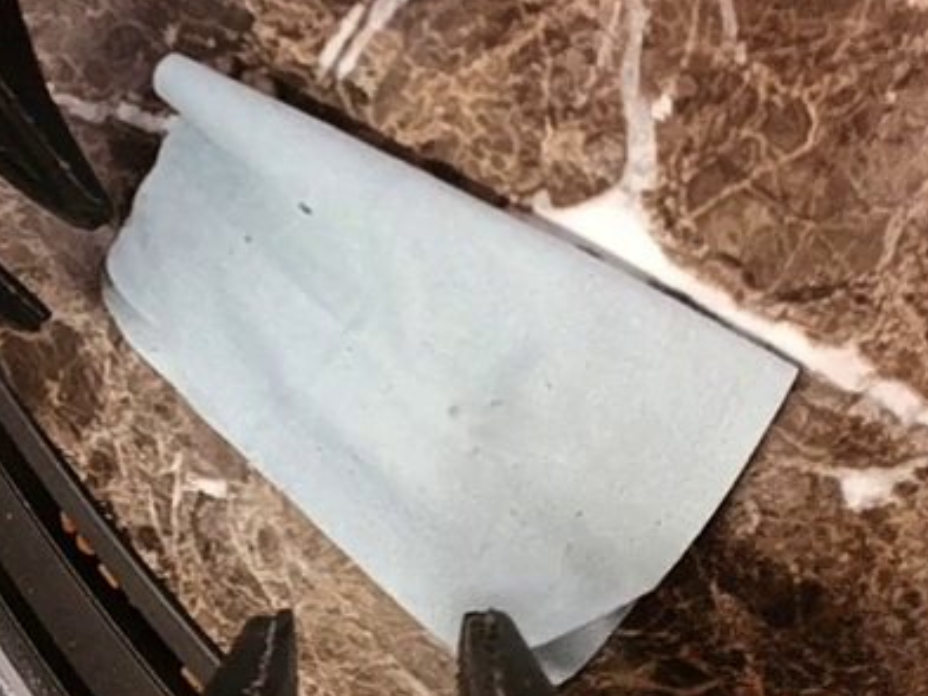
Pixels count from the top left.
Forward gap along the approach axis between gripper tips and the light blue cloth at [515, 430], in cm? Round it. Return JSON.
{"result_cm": 4}

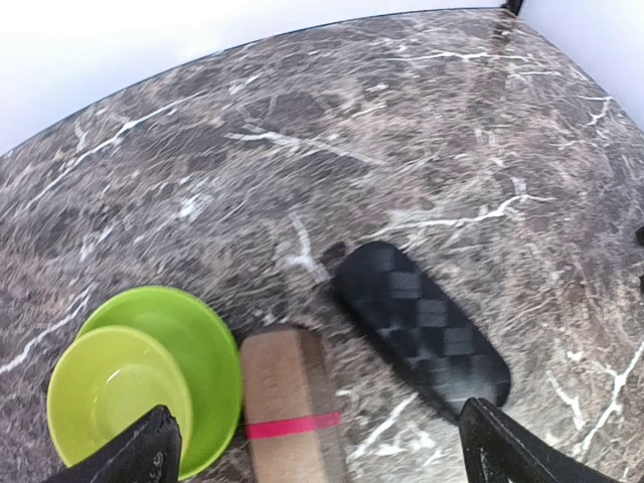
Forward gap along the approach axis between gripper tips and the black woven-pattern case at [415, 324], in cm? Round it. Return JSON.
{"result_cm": 11}

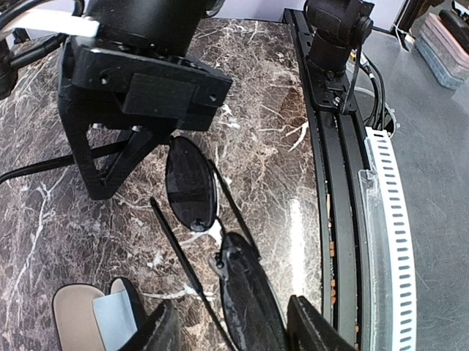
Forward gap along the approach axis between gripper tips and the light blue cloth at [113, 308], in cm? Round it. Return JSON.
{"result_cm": 7}

